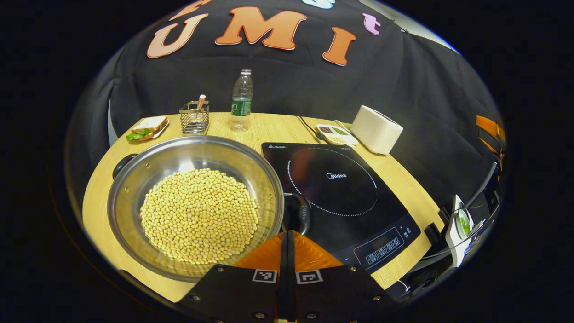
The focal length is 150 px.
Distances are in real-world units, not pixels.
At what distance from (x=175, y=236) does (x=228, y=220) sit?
0.090 meters

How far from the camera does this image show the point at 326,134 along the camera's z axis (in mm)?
503

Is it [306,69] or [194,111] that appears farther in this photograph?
[306,69]

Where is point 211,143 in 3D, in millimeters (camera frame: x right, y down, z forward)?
(-138, -38, 244)

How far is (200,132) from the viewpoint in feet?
1.214

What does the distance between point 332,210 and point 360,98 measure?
79.6 cm

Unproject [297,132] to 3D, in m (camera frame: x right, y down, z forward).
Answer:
(0.037, -0.111, 0.491)

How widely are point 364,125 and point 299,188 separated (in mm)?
506

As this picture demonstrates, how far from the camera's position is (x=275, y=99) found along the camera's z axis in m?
0.638

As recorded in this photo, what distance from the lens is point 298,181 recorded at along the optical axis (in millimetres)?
240

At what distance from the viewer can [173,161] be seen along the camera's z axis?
0.716ft

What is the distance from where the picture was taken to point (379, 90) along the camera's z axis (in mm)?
658

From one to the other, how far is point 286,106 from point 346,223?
0.651 metres

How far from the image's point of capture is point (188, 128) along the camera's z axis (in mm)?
349

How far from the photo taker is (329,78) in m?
0.611

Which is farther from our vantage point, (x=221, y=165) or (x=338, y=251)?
(x=221, y=165)

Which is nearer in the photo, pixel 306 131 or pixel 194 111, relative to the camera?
pixel 194 111
